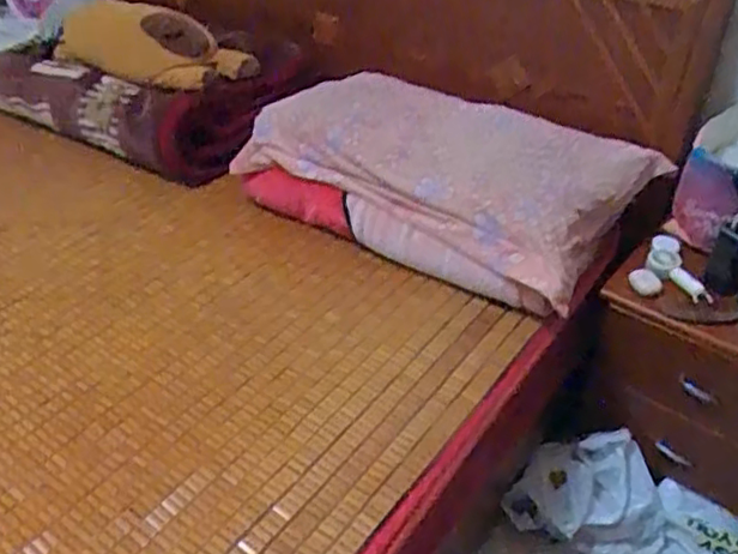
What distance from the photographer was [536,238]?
1.293 m

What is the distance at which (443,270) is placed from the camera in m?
1.409

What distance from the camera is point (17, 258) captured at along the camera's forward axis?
1.548m

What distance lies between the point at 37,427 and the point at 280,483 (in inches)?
15.84

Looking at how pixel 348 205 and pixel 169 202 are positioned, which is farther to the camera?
pixel 169 202

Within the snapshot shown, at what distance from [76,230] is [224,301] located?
0.451 m

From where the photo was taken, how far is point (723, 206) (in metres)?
1.393

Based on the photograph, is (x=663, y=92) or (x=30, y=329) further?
(x=663, y=92)

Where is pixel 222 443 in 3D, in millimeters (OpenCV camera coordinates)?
(-222, 251, 1107)

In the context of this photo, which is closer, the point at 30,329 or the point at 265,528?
the point at 265,528

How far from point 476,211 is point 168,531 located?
74.7cm

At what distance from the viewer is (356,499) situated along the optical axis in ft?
3.372

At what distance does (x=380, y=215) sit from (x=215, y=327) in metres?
0.394

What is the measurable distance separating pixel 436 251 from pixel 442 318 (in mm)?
137

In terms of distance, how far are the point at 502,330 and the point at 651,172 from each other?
1.577ft

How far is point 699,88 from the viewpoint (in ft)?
4.971

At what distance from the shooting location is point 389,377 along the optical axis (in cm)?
122.2

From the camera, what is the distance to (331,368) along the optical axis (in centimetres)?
122.4

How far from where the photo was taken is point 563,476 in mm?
1531

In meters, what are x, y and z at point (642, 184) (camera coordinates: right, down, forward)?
(0.558, -0.189, 1.492)

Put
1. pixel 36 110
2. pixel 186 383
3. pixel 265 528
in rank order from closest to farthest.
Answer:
pixel 265 528 < pixel 186 383 < pixel 36 110

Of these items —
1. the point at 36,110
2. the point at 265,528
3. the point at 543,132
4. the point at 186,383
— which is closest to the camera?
the point at 265,528

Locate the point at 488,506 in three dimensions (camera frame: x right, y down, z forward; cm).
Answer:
(25.8, 49.7, 158.7)
